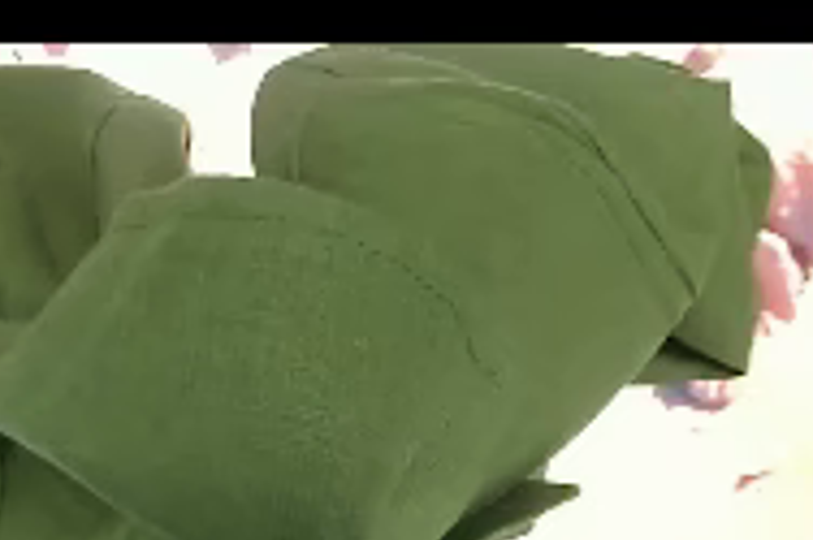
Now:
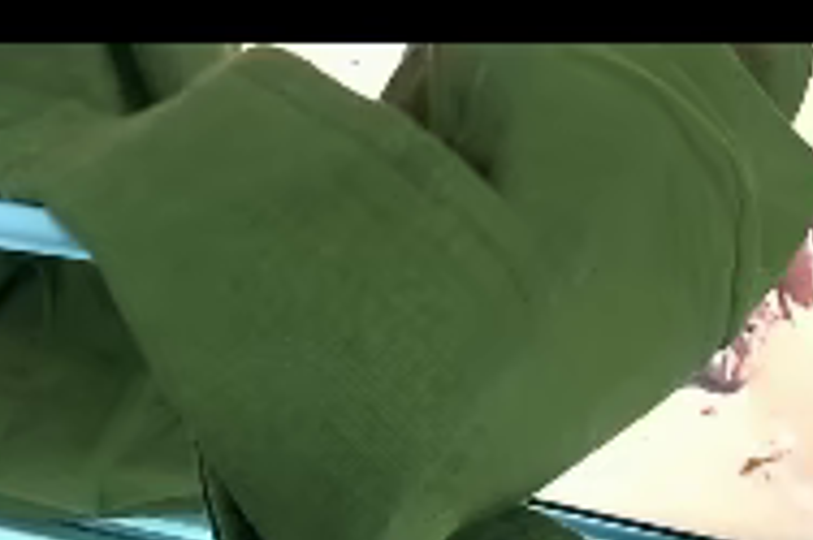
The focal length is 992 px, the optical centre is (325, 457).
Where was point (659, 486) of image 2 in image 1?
out of view
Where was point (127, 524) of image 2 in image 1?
out of view
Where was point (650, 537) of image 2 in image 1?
out of view
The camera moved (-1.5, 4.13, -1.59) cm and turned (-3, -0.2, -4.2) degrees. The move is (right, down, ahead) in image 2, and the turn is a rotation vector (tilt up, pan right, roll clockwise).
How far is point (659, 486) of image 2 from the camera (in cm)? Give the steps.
Same point in image 1: out of view, so can't triangulate
Estimated depth ≈ 49.0 cm
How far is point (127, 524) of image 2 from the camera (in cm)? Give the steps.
Same point in image 1: out of view, so can't triangulate
Estimated depth ≈ 51.4 cm
